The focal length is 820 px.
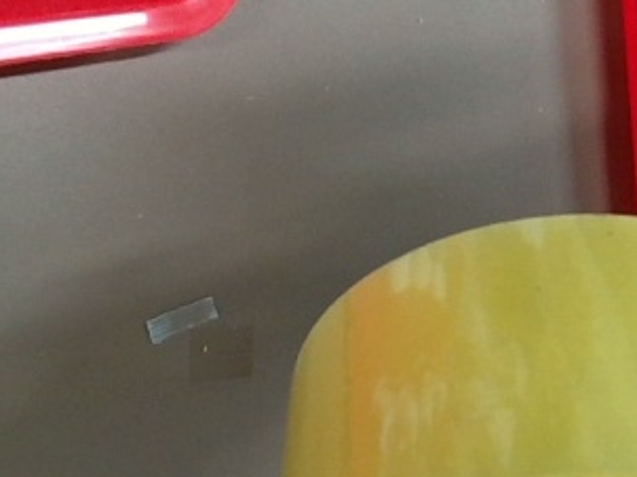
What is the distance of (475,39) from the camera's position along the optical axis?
1.402 ft

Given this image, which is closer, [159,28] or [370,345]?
[370,345]

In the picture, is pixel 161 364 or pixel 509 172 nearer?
pixel 161 364

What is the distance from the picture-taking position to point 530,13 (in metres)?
0.45

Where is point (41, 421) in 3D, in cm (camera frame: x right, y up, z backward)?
(-11.0, -7.3, -33.0)

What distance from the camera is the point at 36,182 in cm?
32.0

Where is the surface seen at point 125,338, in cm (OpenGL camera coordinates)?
(-8.0, -4.2, -34.5)

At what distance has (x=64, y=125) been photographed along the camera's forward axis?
32.2 centimetres

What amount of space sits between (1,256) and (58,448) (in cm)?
8.2

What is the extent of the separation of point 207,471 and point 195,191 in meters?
0.13

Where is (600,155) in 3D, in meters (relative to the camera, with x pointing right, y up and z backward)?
(0.172, 0.051, -0.491)

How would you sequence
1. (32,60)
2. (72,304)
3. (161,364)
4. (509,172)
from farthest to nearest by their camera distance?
(509,172) > (161,364) > (72,304) > (32,60)

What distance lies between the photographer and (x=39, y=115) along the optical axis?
0.32 metres

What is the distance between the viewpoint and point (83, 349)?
33.6cm

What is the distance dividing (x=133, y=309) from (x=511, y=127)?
0.23 m

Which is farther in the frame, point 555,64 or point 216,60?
point 555,64

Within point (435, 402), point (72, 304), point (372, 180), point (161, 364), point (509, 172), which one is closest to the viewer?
point (435, 402)

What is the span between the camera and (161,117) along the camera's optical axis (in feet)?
1.12

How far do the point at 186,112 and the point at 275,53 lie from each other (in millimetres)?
50

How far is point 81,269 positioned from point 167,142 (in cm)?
6.2

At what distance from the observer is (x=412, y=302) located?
12.5 cm

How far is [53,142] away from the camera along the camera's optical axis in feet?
1.05

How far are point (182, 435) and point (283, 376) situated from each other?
0.05 meters
